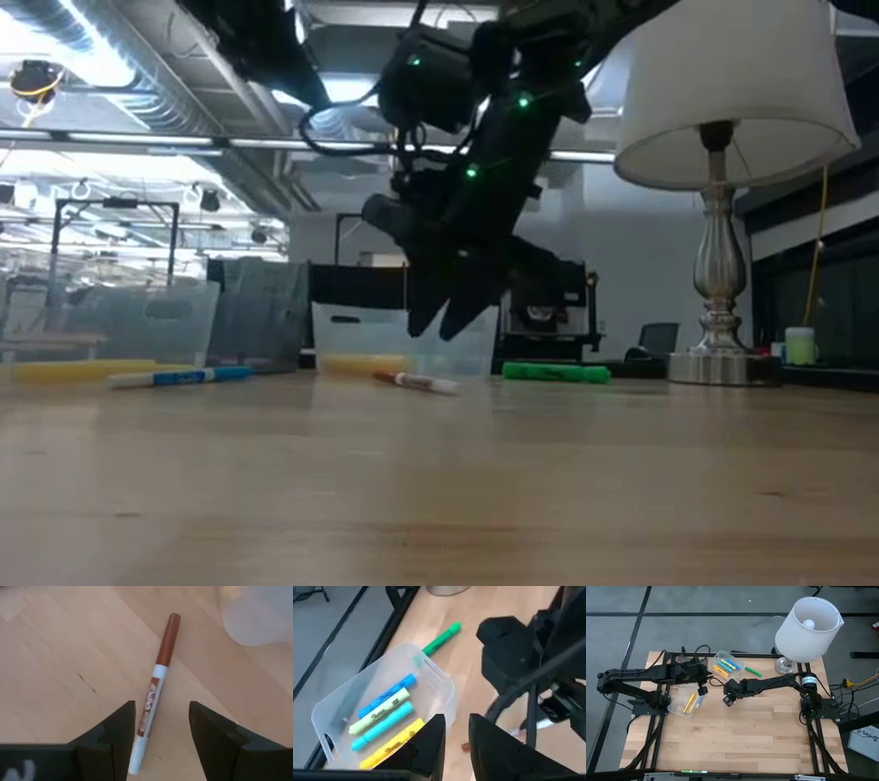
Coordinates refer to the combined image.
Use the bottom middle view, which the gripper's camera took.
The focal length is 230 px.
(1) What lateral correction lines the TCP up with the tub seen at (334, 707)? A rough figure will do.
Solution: The left-right offset of the tub seen at (334, 707) with respect to the end effector is 0.17 m left.
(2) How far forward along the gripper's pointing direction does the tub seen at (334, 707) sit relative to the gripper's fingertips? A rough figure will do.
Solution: The tub seen at (334, 707) lies ahead of the gripper tips, along the gripper axis, by 0.26 m.
